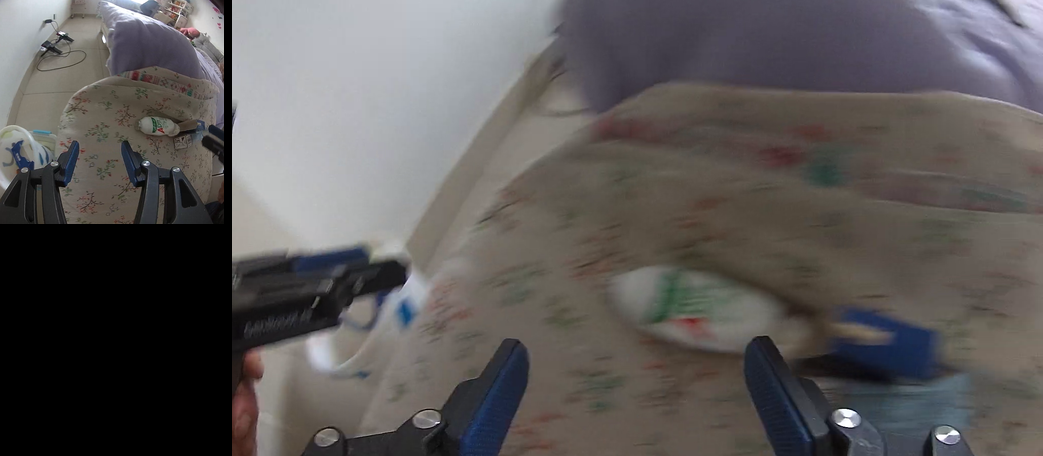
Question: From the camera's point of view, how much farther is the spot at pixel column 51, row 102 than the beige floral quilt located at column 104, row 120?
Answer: by 13.7 inches

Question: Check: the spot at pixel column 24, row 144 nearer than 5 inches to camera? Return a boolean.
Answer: false

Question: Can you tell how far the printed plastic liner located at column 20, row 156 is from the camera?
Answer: Somewhere near 8.7 inches.

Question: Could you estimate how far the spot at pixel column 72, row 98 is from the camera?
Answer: Roughly 10.1 inches.

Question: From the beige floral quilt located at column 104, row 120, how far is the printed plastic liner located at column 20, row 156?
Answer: 11.8 inches

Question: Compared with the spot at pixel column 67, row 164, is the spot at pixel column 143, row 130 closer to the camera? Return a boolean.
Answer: false

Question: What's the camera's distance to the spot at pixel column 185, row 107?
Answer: 9.6 inches, roughly.

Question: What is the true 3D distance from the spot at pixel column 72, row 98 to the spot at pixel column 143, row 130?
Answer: Best guess: 7.7 inches.

